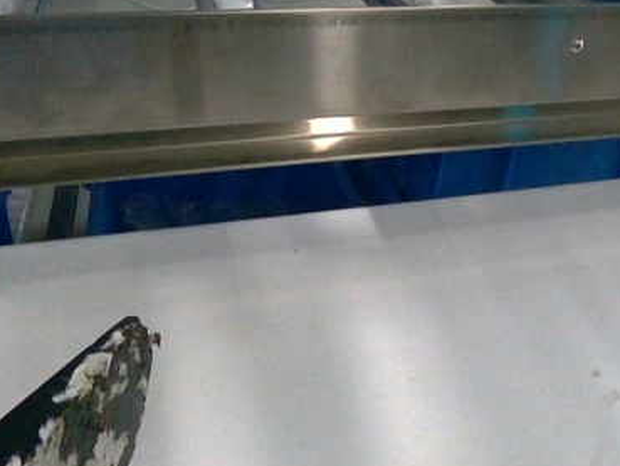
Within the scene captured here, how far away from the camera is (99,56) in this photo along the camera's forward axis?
35.3cm

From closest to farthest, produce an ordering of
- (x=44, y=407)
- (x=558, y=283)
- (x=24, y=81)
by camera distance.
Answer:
1. (x=44, y=407)
2. (x=24, y=81)
3. (x=558, y=283)

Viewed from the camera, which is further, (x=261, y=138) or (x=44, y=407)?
(x=261, y=138)

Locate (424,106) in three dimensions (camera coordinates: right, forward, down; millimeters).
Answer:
(71, 414, -79)

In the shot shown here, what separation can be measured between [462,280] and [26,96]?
293 millimetres

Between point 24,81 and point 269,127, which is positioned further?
point 269,127

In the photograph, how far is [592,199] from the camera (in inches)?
21.33

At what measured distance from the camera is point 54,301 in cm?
43.9

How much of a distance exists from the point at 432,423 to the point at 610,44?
0.262 metres

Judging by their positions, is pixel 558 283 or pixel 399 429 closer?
pixel 399 429

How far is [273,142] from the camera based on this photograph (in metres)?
0.417

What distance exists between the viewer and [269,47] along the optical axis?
369 mm

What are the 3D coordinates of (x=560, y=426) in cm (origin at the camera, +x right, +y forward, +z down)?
(14.6, 38.9, 11.3)

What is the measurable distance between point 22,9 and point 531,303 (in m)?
0.389

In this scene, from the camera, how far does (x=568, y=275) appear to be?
1.568 feet

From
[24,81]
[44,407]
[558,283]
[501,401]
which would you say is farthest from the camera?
[558,283]

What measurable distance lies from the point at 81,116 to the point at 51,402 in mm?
317

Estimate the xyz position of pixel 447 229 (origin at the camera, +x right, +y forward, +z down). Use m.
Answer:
(0.104, 0.505, -0.003)

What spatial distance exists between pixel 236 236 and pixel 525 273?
207mm

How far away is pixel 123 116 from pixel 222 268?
13.0cm

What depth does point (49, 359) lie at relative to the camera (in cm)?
40.9

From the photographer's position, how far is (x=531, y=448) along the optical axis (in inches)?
14.89

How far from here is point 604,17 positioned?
400mm
